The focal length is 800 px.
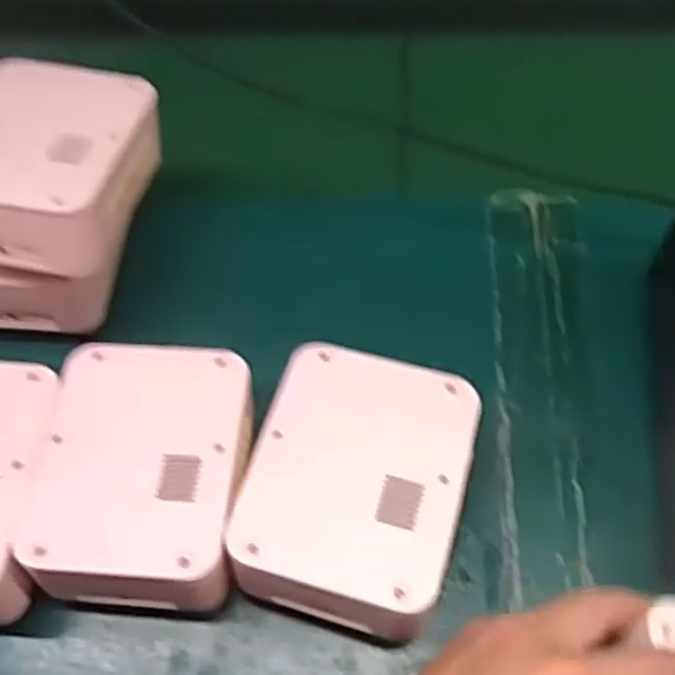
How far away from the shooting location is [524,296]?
492 millimetres

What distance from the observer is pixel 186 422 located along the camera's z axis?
0.395 metres

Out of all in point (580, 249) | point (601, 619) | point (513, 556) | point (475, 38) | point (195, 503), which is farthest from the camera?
point (475, 38)

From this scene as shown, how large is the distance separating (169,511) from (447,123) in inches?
16.14

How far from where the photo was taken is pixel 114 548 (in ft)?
1.162

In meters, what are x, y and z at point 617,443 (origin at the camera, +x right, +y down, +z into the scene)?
(0.150, 0.057, 0.440)

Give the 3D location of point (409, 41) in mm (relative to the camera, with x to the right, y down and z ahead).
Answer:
(54, -225, 628)

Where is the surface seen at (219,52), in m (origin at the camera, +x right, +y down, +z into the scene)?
(-0.090, -0.214, 0.609)

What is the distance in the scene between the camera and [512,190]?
536mm

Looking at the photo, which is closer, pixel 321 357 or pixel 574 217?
pixel 321 357

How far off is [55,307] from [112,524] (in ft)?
0.479

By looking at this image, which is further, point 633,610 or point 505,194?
point 505,194

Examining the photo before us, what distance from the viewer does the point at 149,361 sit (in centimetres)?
42.0

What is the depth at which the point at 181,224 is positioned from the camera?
528mm

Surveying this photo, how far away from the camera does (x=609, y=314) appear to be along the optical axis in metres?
0.483

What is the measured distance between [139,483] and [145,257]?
0.188m

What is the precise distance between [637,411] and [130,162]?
0.308 metres

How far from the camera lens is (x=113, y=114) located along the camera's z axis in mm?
434

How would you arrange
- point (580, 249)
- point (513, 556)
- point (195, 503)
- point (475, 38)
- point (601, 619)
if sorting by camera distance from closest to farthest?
point (601, 619) → point (195, 503) → point (513, 556) → point (580, 249) → point (475, 38)

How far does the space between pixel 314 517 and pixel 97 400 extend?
0.130m

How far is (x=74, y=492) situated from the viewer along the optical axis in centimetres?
37.2

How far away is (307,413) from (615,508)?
0.168m

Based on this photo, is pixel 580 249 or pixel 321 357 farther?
pixel 580 249
